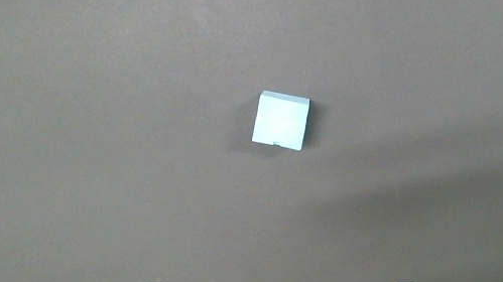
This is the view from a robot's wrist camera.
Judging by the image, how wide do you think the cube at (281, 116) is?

about 61 mm

